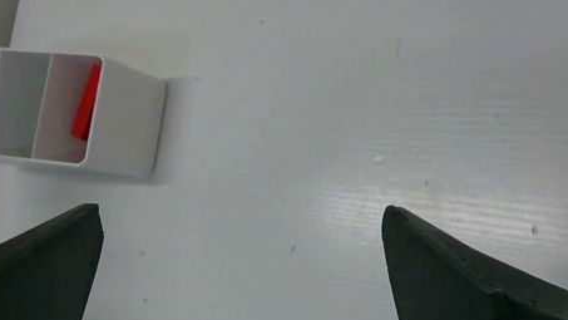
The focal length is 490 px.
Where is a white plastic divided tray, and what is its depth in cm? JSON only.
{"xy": [10, 102], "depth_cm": 43.5}
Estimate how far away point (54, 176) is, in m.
0.561
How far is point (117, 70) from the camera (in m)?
0.411
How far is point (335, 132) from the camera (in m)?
0.326
